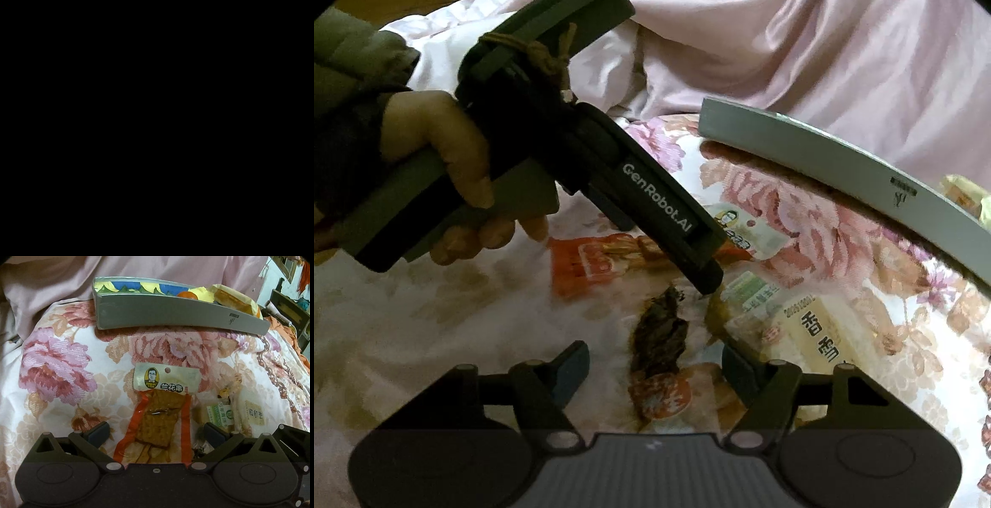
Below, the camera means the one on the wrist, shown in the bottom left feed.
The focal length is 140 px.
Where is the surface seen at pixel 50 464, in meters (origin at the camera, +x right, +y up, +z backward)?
(-0.050, -0.035, -0.048)

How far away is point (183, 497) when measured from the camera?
4.1 cm

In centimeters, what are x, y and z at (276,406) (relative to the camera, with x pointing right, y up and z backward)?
(24.7, -3.5, -22.1)

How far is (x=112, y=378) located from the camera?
16.6cm

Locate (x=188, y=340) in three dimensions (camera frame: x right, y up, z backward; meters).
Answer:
(0.044, 0.068, -0.188)

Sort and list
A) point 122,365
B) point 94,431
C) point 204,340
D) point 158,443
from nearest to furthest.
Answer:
point 94,431 < point 158,443 < point 122,365 < point 204,340

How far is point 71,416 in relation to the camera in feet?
0.43

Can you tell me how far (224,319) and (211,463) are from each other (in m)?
0.19

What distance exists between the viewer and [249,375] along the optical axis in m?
0.25

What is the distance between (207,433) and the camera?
0.406 feet

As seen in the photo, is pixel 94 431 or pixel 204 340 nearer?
pixel 94 431

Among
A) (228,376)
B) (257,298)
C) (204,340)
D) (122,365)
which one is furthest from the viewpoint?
(257,298)

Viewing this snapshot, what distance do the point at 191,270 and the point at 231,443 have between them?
0.55m

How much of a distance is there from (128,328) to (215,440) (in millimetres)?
147

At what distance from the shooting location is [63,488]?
3.8 centimetres

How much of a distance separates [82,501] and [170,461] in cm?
10.2

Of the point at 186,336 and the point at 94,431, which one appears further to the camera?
the point at 186,336

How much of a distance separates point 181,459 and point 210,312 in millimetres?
172

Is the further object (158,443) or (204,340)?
(204,340)

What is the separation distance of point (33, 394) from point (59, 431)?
0.06 m

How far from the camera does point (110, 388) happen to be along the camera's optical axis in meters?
0.16

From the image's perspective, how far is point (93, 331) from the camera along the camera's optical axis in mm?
143

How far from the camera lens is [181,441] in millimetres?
135
